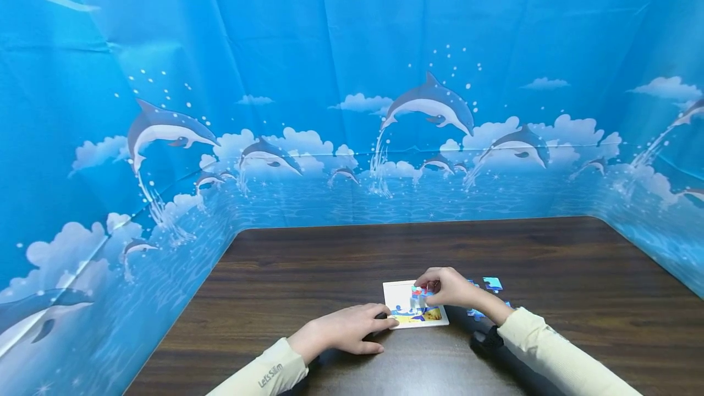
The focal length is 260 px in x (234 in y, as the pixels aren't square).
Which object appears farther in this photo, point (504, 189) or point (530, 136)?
point (504, 189)

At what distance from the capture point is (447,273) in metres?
0.452

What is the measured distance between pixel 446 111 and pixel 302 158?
0.349 meters

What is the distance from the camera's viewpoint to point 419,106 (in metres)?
0.547

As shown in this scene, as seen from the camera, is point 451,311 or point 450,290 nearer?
point 450,290

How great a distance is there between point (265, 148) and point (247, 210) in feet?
0.776

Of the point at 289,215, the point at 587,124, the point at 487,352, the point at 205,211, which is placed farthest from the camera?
the point at 289,215

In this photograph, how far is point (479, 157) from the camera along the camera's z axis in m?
0.601

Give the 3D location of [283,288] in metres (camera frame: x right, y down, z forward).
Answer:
(-0.172, 0.225, 0.580)

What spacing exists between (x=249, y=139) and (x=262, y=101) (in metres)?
0.110

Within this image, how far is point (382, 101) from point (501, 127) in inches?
10.37

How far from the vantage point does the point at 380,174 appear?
25.65 inches

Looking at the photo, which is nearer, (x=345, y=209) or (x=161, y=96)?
(x=161, y=96)

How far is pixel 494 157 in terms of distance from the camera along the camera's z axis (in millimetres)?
602

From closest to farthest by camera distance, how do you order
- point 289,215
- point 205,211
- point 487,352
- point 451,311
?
point 487,352 < point 451,311 < point 205,211 < point 289,215

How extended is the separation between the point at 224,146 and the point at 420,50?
500 millimetres

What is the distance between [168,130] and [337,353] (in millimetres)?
579

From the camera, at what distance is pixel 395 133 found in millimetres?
589

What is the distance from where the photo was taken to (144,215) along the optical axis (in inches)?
19.23

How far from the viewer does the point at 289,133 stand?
1.973 ft

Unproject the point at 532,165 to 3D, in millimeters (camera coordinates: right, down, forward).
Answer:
(401, -84, 606)

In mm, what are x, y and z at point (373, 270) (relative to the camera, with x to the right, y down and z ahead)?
(29, 184, 586)

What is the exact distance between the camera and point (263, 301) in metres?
0.557
